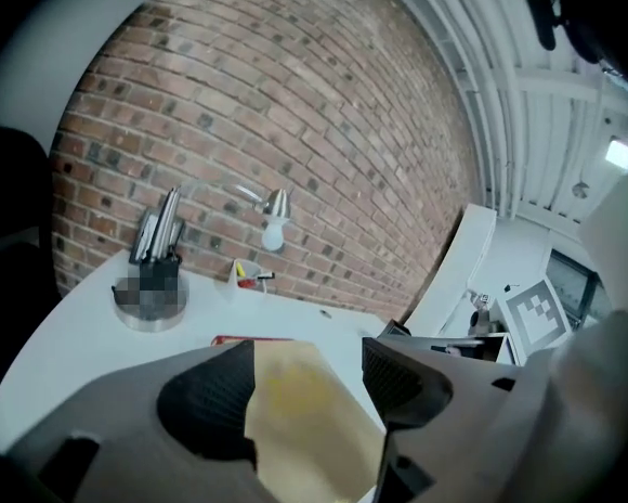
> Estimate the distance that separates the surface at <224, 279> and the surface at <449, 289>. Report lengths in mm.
roughly 1483 millimeters
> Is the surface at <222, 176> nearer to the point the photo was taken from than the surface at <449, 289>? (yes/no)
yes
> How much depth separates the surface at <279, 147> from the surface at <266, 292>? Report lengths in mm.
roughly 146 millimeters
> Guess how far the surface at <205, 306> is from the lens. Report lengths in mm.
roughly 330 millimeters
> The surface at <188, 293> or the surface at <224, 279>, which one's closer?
the surface at <188, 293>
